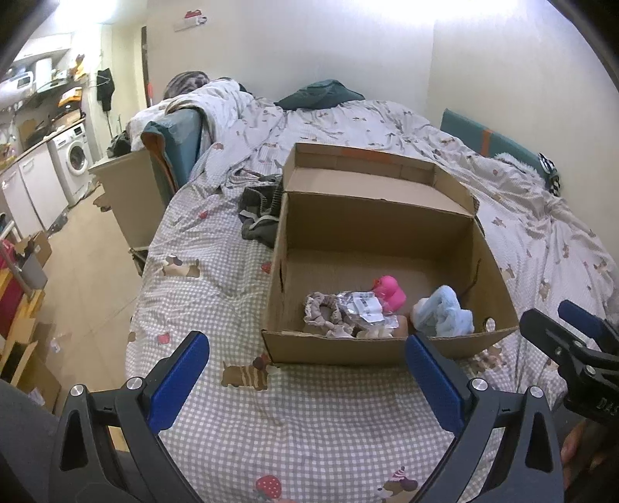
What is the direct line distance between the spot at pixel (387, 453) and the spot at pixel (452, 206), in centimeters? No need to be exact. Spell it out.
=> thirty-five centimetres
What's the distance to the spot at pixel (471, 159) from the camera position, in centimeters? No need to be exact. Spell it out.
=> seventy-eight centimetres
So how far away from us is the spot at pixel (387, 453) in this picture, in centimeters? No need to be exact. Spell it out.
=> sixteen centimetres
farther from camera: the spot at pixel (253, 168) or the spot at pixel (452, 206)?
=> the spot at pixel (253, 168)
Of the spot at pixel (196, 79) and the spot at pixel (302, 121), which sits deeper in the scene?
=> the spot at pixel (302, 121)
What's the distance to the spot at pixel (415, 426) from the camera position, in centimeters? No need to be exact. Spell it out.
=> nineteen centimetres
